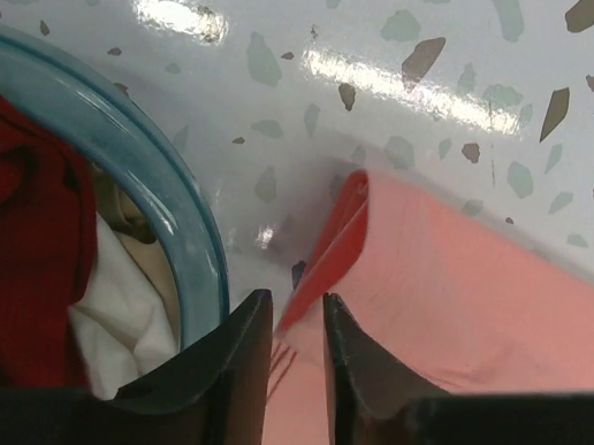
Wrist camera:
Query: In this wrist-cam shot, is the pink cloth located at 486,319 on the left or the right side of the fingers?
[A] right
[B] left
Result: A
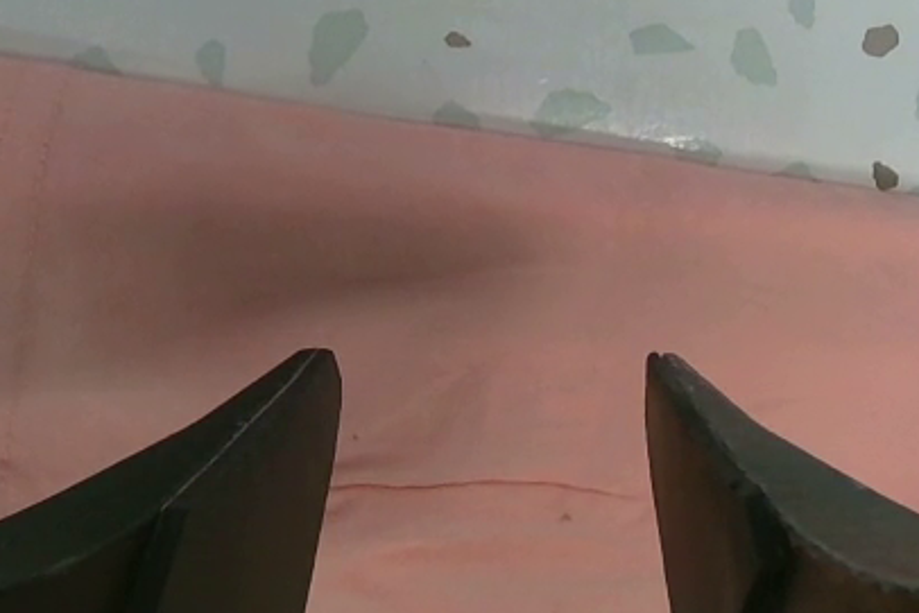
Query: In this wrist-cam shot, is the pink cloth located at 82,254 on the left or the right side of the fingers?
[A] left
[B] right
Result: A
